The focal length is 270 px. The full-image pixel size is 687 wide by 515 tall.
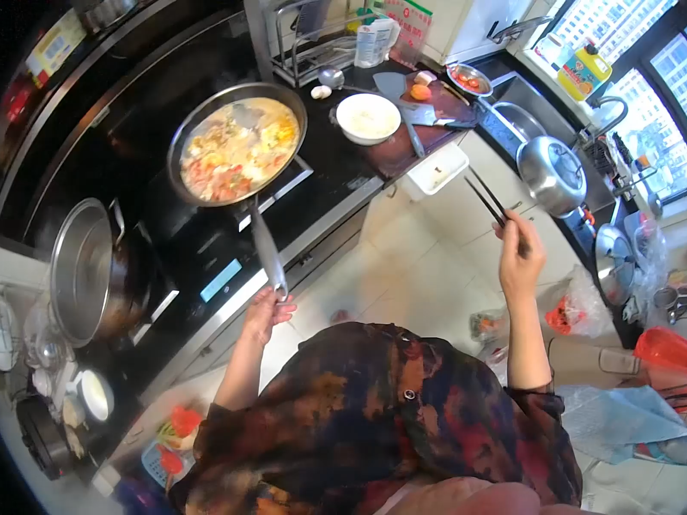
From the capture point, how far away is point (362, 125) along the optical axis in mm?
572

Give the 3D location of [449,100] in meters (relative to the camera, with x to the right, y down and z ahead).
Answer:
(0.307, -0.482, 0.653)

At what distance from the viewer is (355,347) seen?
12.02 inches

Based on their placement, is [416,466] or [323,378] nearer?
[416,466]

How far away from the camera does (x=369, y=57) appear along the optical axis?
0.68 m

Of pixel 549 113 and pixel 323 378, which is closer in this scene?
pixel 323 378

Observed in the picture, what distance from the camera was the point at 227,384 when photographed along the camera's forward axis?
1.260ft

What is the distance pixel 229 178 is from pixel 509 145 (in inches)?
31.46

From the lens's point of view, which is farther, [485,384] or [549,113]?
[549,113]

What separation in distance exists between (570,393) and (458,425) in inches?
30.24

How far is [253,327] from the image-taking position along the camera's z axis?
0.44 metres

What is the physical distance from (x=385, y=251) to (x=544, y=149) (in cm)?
89.5

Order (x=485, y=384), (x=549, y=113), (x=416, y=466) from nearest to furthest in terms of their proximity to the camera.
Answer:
(x=416, y=466) < (x=485, y=384) < (x=549, y=113)

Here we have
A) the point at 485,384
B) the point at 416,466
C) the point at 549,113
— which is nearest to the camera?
the point at 416,466

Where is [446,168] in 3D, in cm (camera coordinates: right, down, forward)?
(32.9, -29.5, 78.0)

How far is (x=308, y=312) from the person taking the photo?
1262mm

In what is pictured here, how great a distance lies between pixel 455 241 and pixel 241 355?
123.5 cm

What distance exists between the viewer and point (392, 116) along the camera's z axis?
22.60 inches

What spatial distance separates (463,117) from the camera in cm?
64.0

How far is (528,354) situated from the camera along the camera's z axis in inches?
11.56

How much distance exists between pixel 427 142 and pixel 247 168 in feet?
1.44

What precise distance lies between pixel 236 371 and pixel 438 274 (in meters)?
1.14

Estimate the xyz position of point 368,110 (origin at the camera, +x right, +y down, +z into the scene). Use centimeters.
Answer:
(5.2, -35.9, 57.3)
